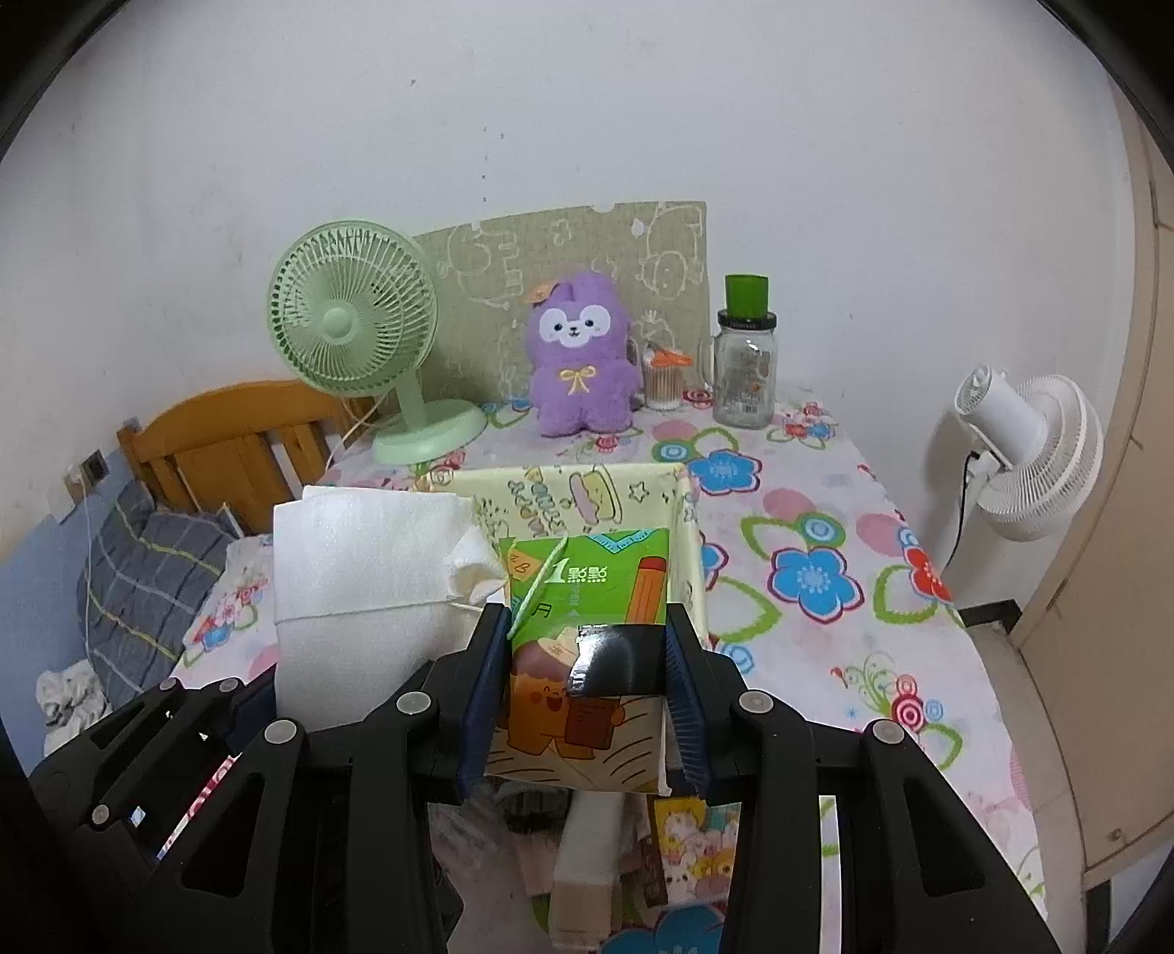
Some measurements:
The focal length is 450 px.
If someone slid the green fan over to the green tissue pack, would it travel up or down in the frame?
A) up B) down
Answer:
B
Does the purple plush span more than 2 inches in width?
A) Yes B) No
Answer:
A
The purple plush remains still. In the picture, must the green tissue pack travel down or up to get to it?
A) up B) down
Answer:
A
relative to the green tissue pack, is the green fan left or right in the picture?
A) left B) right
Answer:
A
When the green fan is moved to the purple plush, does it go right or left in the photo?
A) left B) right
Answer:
B
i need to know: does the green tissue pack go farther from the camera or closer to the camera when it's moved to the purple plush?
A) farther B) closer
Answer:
A
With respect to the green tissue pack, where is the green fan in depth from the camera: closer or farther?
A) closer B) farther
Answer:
B
